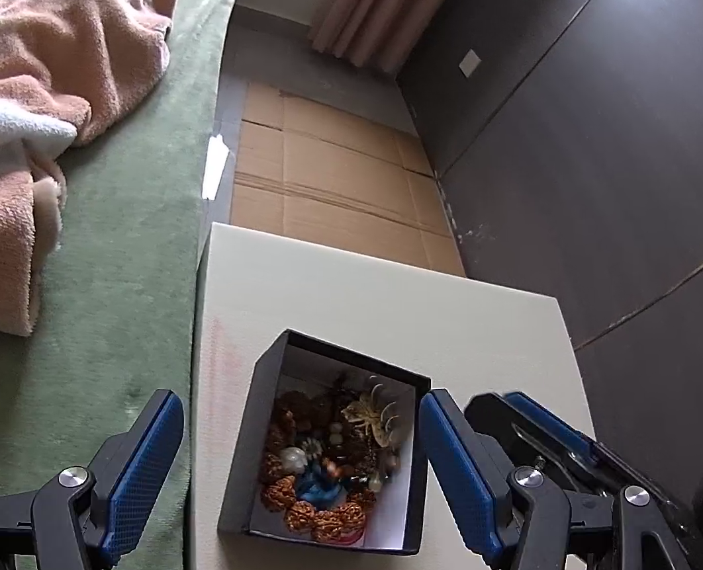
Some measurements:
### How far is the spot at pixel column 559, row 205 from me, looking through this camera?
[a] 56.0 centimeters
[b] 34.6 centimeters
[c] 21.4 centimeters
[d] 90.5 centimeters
d

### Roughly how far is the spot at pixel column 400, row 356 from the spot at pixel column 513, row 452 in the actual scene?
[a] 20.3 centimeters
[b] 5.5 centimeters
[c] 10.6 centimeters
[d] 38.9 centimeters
a

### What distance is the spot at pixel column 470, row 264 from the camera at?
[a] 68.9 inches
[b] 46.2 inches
b

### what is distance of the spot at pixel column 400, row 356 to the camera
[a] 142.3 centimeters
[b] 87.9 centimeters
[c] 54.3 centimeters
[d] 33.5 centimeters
d

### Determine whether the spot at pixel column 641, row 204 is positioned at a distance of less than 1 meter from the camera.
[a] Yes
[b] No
a

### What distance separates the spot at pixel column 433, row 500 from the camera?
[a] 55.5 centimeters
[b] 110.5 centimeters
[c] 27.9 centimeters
c

